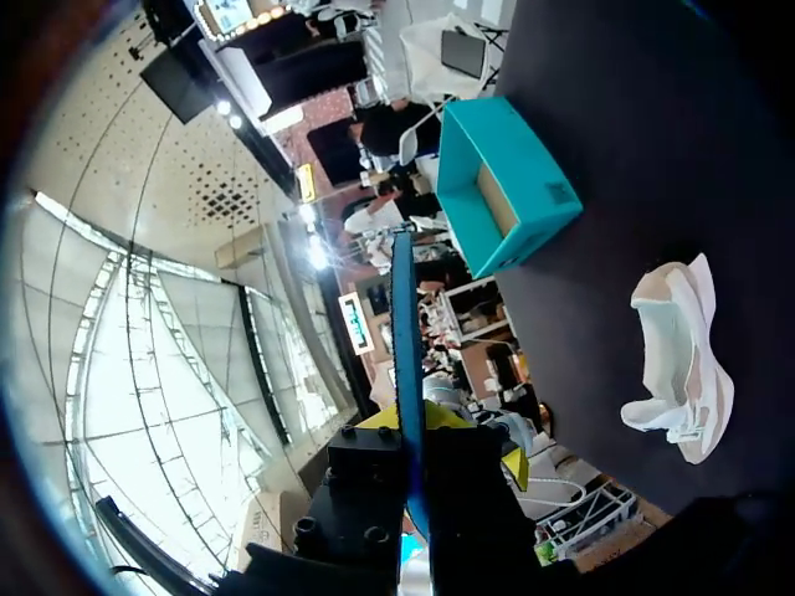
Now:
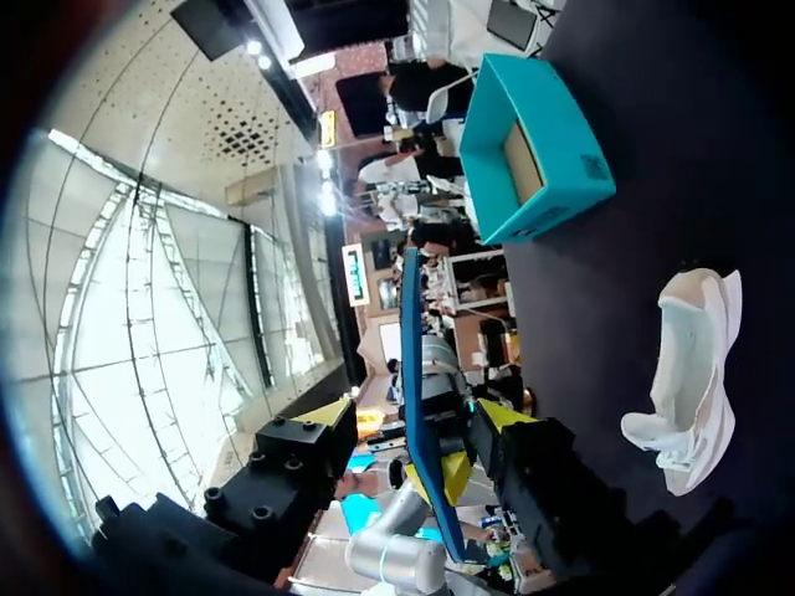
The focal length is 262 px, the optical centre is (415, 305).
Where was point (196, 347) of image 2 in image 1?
[208, 412]
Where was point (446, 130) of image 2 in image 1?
[420, 168]
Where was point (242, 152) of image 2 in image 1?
[227, 214]
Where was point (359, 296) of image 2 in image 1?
[363, 343]
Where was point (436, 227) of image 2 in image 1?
[427, 265]
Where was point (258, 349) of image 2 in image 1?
[270, 409]
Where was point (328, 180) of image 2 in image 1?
[314, 233]
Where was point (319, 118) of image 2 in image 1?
[296, 172]
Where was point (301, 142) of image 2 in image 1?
[282, 198]
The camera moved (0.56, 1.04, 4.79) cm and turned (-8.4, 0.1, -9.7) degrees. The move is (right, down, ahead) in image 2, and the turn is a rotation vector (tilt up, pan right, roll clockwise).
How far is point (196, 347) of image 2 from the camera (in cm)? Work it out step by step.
Same point in image 1: (208, 412)
Lens distortion: too large to triangulate
Depth by eye ≈ 338.9 cm
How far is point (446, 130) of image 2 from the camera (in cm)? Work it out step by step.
Same point in image 1: (420, 168)
Lens distortion: too large to triangulate
Depth by eye ≈ 371.7 cm
